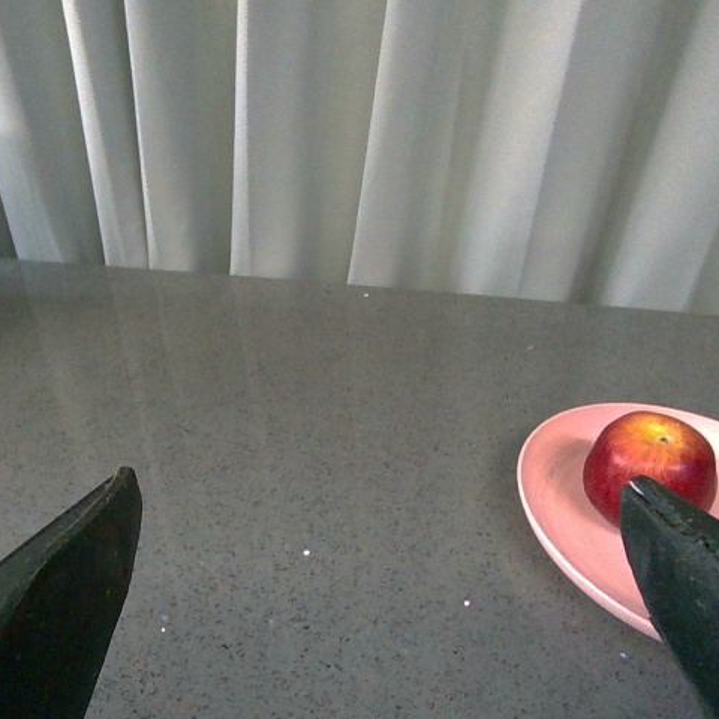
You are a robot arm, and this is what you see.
The apple lies roughly 337 millimeters from the fingertips.
